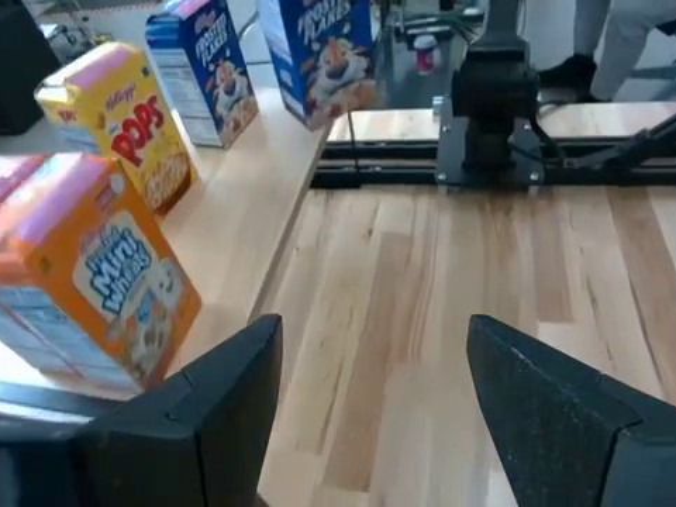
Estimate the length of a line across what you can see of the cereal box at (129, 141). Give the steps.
True size: about 12.5 cm
Edges: (78, 58), (169, 205)
Size in the image = sqrt((169 - 78)^2 + (205 - 58)^2) = 173 px
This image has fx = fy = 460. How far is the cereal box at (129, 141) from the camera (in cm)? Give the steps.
Depth = focal length * true size / size in the image = 460 * 12.5 / 173 = 33.2 cm
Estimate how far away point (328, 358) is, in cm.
44.1
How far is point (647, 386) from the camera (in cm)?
37.4
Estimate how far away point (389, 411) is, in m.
0.395
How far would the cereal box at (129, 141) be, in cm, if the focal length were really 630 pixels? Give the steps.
Depth = focal length * true size / size in the image = 630 * 12.5 / 173 = 45.5 cm
